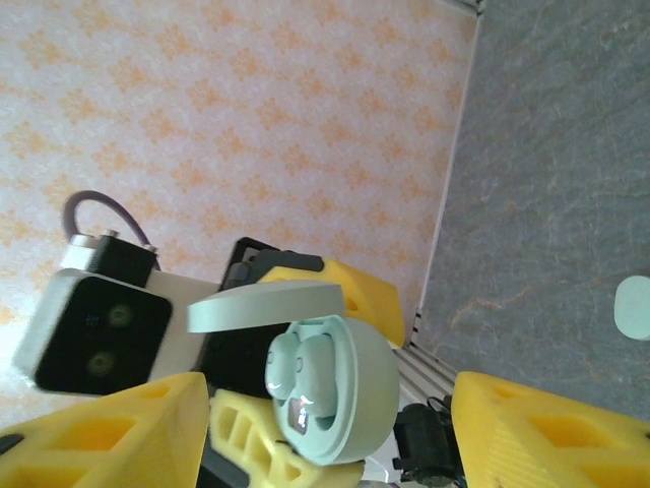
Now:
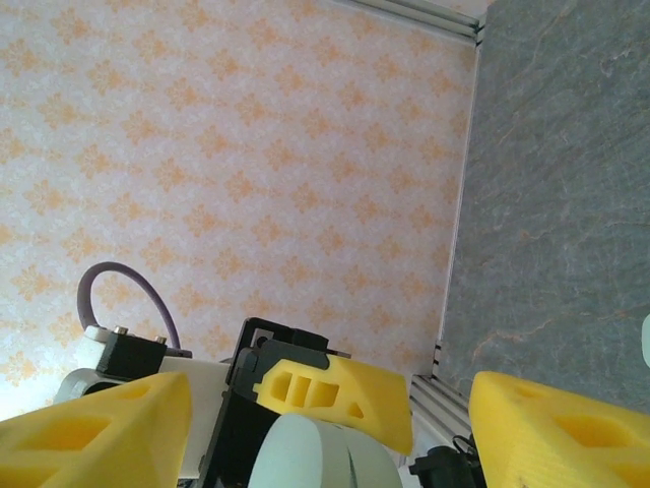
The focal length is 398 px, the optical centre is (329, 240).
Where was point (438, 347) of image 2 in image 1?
[418, 315]
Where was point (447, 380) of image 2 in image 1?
[425, 346]
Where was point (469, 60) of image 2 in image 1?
[469, 31]
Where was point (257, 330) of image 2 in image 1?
[248, 249]
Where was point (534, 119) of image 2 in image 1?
[529, 91]
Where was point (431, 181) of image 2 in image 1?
[422, 152]
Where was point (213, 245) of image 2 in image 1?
[200, 201]
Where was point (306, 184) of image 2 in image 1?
[297, 146]
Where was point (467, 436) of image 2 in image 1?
[441, 398]
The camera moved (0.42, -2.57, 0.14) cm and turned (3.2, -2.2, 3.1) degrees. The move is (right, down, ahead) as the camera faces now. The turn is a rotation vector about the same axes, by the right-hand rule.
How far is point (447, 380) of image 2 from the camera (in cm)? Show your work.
Match in image 1: (425, 346)
Lens distortion: small
Without the rotation = (425, 346) rotated by (-3.2, 2.2, -3.1) degrees = (449, 365)
Shift in y = 365 − 380 = -15 px
Pixels from centre = 365 − 240 = 125 px
Depth = (focal length × move down − pixels from centre × move ahead) ÷ shift = (398 × (-2.57) − 125 × 0.14) ÷ (-15) = (-1022.86 − 17.5) ÷ (-15) = -1040.36 ÷ (-15) = 69.4 cm
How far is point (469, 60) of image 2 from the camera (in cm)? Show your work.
Match in image 1: (469, 31)
Lens distortion: small
Without the rotation = (469, 31) rotated by (-3.2, 2.2, -3.1) degrees = (471, 48)
Shift in y = 48 − 60 = -12 px
Pixels from centre = 48 − 240 = -192 px
Depth = (focal length × move down − pixels from centre × move ahead) ÷ shift = (398 × (-2.57) − (-192) × 0.14) ÷ (-12) = (-1022.86 − (-26.88)) ÷ (-12) = -995.98 ÷ (-12) = 83.0 cm
